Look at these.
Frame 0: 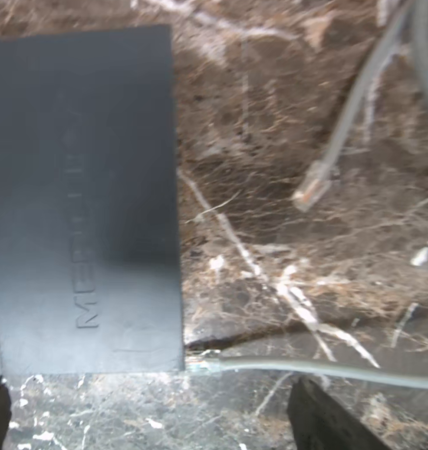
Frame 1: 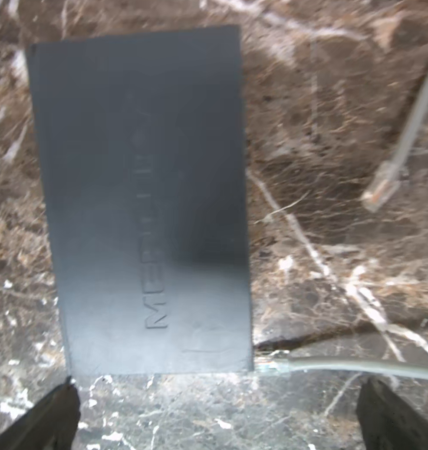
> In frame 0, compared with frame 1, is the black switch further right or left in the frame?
left
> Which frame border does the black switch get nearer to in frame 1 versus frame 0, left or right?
right
